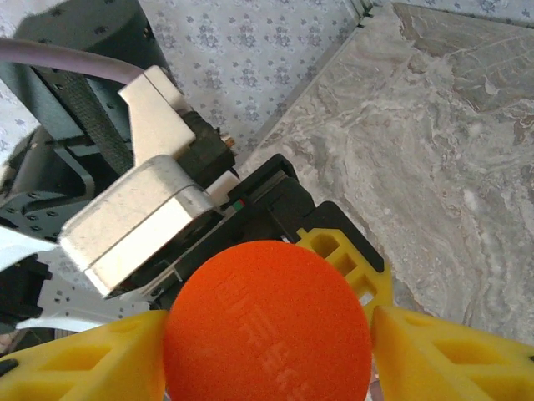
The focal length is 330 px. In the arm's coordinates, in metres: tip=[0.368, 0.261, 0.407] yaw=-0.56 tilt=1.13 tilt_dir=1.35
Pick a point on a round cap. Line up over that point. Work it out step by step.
Round cap: at (267, 326)
Spot straight below the gripper: (271, 324)
Error right in the image ≈ 0.009 m
Error up in the image ≈ -0.005 m
Image right, in the arm's axes = (cos(yaw), sin(yaw)) = (cos(-0.56), sin(-0.56)) = (0.847, -0.531)
Image up, in the arm's axes = (-sin(yaw), cos(yaw)) = (0.531, 0.847)
Move = error right * image right + error up * image up = 0.009 * (0.847, -0.531) + (-0.005) * (0.531, 0.847) = (0.005, -0.009) m
New position = tip + move = (0.368, 0.261) + (0.005, -0.009) = (0.373, 0.252) m
Distance to move = sqrt(0.005^2 + (-0.009)^2) = 0.010 m
Lined up before the move (within 0.02 m)? 0.010 < 0.02, so yes
